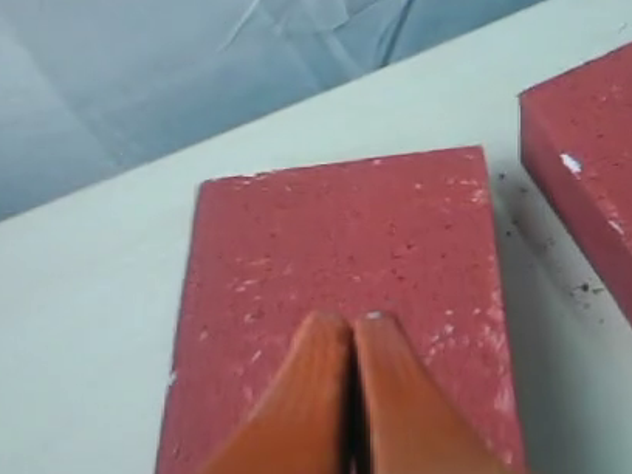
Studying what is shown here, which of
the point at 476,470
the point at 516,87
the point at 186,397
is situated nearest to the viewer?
the point at 476,470

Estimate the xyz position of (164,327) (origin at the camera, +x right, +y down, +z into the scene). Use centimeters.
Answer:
(-6.7, 4.0, 34.5)

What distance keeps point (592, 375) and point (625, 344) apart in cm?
1.8

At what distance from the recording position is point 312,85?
1.435 feet

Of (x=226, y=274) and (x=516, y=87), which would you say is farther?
(x=516, y=87)

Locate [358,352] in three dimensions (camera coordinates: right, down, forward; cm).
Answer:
(0.6, 1.5, 10.3)

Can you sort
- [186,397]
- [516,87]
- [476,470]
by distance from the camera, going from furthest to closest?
[516,87], [186,397], [476,470]

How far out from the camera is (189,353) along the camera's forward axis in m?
0.275

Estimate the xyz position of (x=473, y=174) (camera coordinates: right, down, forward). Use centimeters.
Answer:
(6.0, -2.4, 29.0)

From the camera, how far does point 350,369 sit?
9.9cm

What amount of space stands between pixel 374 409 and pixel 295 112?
1.040 ft

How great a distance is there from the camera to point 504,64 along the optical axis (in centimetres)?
38.0

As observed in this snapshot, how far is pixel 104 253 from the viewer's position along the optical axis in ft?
1.228

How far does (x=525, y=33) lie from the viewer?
386 millimetres

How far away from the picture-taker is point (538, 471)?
28.1cm

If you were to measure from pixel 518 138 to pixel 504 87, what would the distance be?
1.32 inches

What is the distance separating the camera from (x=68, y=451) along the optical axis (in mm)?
326

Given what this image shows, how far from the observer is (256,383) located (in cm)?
26.4

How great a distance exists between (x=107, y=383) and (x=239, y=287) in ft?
0.299

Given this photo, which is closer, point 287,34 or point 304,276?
point 304,276

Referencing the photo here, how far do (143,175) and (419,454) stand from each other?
1.100ft

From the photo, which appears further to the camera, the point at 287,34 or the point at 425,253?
the point at 287,34

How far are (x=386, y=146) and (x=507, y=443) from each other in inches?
6.76
